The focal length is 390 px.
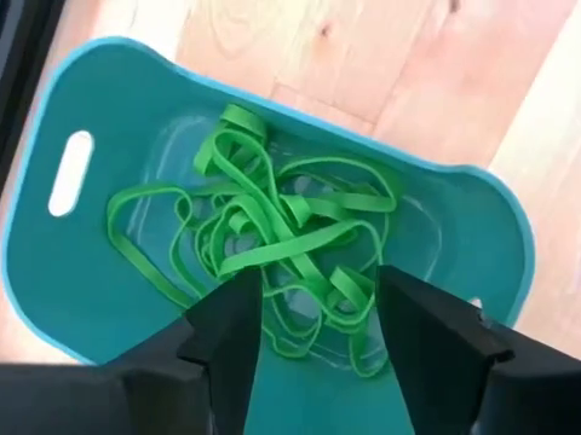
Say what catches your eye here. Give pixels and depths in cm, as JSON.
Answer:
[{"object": "teal basket", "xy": [40, 290], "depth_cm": 13.7}]

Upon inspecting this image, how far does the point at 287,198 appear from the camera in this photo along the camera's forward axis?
153mm

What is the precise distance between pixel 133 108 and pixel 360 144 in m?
0.088

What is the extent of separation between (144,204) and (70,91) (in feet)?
0.205

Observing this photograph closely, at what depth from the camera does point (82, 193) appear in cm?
15.0

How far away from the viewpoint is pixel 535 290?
6.05 inches

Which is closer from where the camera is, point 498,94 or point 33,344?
point 498,94

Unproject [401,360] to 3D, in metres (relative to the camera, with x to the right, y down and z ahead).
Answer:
(0.026, 0.034, 0.091)

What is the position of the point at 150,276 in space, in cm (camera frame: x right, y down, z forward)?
(-6.3, 2.7, 17.6)

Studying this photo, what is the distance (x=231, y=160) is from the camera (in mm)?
161

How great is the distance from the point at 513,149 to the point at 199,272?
14.0 cm

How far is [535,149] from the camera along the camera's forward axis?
0.150 m

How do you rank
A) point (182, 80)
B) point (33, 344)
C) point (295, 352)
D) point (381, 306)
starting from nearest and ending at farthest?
point (381, 306) → point (182, 80) → point (295, 352) → point (33, 344)

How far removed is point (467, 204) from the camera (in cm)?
12.9

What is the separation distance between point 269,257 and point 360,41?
0.095 m

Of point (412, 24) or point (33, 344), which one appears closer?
point (412, 24)

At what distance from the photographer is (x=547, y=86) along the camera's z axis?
148 mm

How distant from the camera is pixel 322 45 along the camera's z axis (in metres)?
0.163
